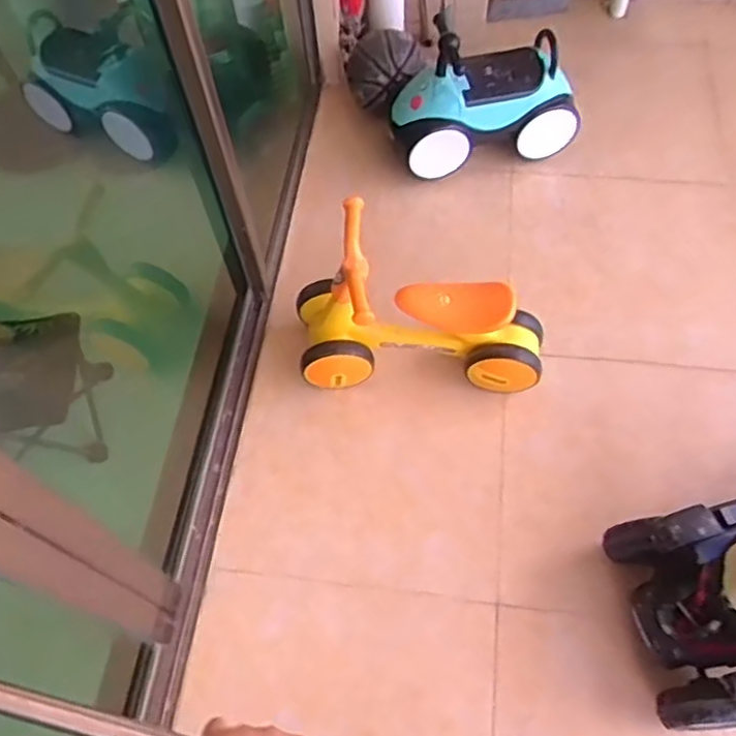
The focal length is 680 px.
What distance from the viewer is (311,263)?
1.715m

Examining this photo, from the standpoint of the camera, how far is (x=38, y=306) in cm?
136.8

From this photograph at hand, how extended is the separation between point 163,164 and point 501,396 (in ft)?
3.485

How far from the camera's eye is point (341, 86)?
71.19 inches

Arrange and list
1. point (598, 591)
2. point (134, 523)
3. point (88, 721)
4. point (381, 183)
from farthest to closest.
point (381, 183) > point (134, 523) > point (598, 591) > point (88, 721)

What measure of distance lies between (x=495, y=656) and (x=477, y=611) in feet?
0.283

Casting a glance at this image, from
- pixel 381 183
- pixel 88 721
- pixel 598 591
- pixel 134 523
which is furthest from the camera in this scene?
pixel 381 183

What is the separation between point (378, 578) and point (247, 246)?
73.3 centimetres

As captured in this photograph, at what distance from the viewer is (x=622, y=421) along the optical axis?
4.824 feet

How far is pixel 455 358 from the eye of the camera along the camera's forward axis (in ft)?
4.713

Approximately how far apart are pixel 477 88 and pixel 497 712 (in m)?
1.302

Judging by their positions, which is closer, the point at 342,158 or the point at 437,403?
the point at 437,403

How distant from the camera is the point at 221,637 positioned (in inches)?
50.57

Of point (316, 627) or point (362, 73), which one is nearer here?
point (316, 627)

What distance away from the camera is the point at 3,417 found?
54.32 inches

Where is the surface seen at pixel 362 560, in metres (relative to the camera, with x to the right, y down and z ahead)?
(-0.011, 0.379, 1.341)

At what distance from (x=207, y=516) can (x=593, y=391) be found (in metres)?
0.861

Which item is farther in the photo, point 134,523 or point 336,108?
point 336,108

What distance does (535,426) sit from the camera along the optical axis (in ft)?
4.813

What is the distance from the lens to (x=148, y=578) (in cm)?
118.5

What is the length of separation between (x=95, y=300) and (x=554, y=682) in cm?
116.9

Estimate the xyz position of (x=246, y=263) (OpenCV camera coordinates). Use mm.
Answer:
(-264, -228, 1480)

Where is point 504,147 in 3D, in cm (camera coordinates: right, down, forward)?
(33.1, -53.4, 164.9)
